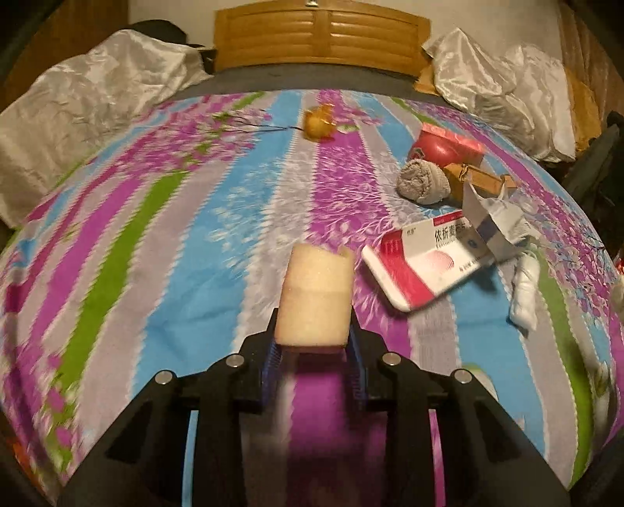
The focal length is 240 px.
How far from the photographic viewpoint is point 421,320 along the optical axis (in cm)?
15.4

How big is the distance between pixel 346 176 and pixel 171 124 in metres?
0.49

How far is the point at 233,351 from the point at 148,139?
1.732 ft

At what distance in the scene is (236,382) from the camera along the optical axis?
6.8 cm

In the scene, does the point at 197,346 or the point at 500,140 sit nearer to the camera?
the point at 197,346

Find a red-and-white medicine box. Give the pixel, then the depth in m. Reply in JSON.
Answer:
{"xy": [425, 265], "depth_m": 0.162}

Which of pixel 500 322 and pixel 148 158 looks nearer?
pixel 500 322

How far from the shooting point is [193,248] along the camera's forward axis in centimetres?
18.9

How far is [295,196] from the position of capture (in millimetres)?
237

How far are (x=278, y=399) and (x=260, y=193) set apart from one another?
0.645 feet

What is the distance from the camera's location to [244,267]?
176 millimetres

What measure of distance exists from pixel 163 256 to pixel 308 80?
3.106 ft

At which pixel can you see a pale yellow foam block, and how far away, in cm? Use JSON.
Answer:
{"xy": [316, 293], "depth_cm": 10.5}

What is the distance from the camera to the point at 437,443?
8.9 centimetres

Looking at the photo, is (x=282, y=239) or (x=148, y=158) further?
(x=148, y=158)

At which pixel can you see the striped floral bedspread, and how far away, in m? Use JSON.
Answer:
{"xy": [156, 234], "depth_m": 0.201}

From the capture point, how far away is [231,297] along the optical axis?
0.523ft

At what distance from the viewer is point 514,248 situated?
13.6cm

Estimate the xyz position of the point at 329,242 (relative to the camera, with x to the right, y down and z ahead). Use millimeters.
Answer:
(12, -13, 196)

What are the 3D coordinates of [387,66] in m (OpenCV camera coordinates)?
(0.504, -1.315, 1.194)
